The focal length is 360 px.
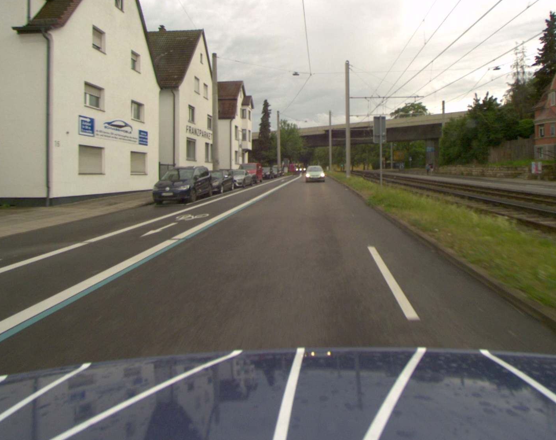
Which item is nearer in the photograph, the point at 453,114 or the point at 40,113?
the point at 40,113

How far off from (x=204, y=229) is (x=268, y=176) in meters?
33.8

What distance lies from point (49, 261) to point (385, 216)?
8.17m

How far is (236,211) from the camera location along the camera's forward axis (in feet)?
44.7

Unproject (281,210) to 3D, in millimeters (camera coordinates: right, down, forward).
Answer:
(189, -404, 13450)

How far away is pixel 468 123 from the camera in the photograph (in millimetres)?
45553

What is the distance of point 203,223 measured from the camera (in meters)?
11.0

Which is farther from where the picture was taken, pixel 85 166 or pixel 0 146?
pixel 85 166

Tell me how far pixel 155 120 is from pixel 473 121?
3818 centimetres

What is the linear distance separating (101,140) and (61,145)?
8.68 feet

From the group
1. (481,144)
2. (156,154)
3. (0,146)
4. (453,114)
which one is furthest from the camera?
(453,114)

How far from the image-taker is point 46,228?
38.0 feet

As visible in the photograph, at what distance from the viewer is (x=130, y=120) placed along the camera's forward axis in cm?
2031

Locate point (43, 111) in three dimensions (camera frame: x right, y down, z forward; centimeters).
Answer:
(-946, -446, 1472)

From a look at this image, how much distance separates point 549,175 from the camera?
31.3m

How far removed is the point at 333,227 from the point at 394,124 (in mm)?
63263

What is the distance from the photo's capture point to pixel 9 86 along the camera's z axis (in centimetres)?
1478

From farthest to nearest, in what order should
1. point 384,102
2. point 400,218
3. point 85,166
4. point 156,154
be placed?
1. point 384,102
2. point 156,154
3. point 85,166
4. point 400,218

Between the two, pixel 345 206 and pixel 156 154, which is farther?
pixel 156 154

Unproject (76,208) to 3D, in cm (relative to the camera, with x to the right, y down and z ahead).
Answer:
(-842, -59, 1574)

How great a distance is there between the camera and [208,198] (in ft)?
64.2

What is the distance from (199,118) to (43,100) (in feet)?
56.6

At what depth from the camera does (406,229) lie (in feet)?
27.6
